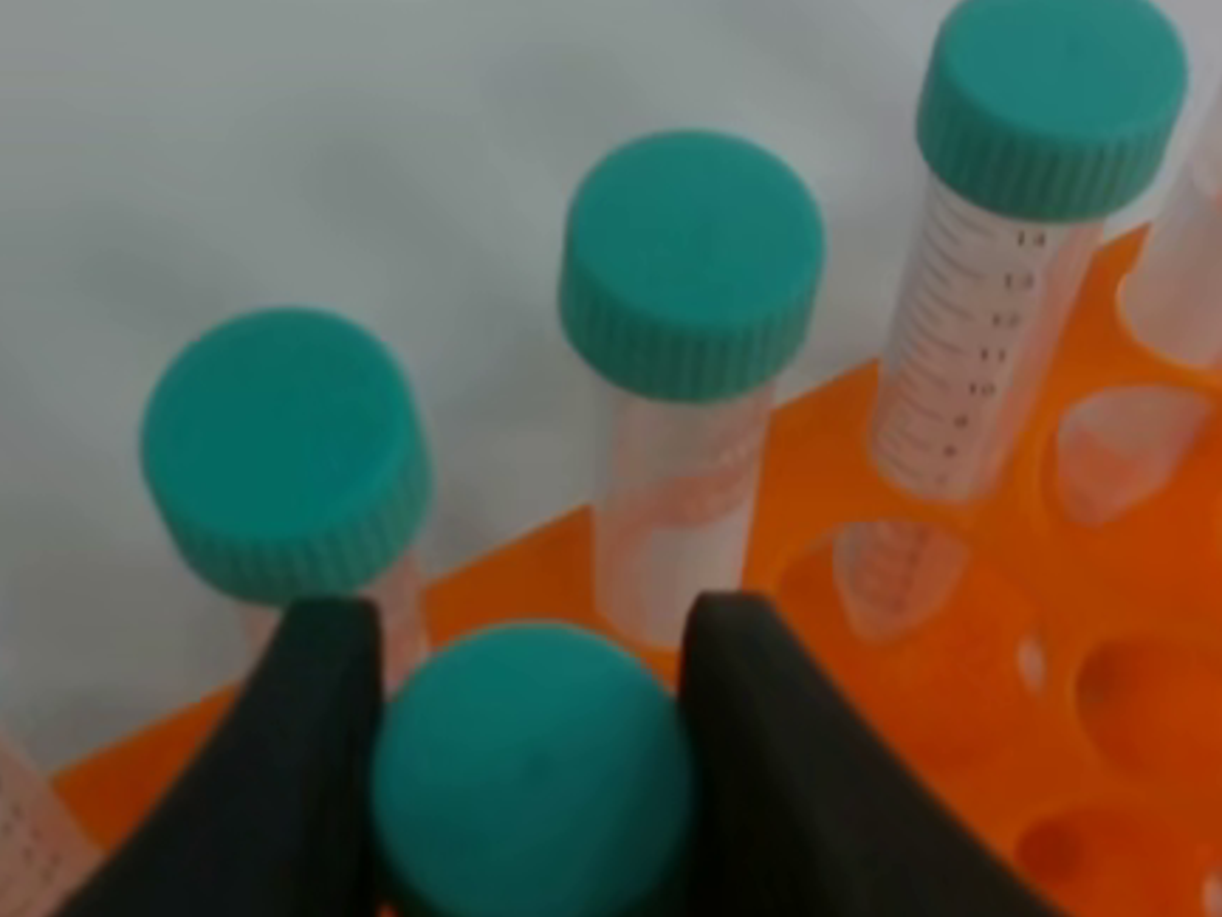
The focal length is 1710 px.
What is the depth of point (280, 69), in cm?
30.4
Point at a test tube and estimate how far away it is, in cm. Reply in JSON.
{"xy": [529, 799], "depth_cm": 10.3}
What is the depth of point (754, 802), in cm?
9.6
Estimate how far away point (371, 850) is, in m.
0.11
